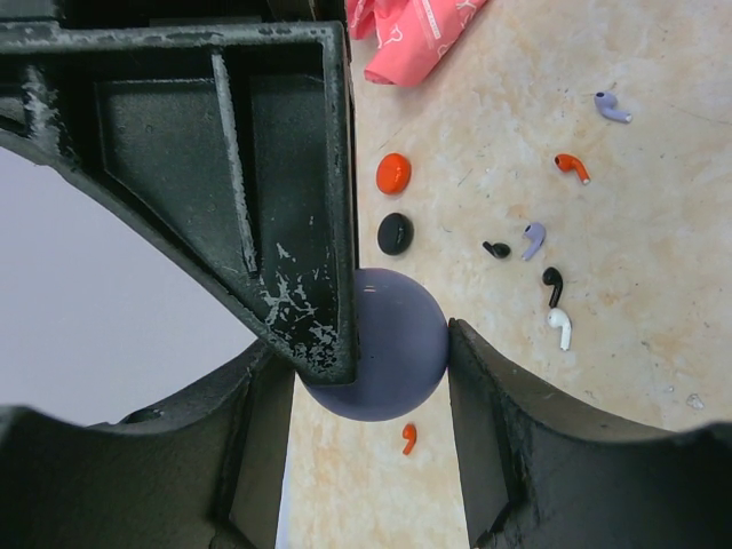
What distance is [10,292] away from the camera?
0.513 m

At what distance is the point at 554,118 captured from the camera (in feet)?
1.241

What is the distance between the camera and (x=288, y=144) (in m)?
0.091

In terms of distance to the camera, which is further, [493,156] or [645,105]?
[493,156]

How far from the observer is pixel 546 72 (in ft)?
1.281

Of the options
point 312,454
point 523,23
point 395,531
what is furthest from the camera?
point 312,454

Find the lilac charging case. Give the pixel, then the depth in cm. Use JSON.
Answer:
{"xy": [389, 343], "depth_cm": 12.8}

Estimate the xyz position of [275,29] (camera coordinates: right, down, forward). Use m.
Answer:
(-0.017, -0.044, 0.079)

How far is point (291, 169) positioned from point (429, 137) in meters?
0.441

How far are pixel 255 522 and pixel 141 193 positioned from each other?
0.075m

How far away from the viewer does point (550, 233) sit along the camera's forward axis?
36.7 centimetres

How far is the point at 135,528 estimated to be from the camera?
54 millimetres

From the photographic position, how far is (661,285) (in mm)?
297

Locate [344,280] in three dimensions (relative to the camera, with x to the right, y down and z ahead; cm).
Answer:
(-0.6, 0.1, 9.9)

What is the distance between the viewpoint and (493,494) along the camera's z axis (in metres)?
0.091

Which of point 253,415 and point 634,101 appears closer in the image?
point 253,415

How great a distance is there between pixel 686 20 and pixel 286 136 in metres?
0.350

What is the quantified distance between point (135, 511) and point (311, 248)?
5.8cm
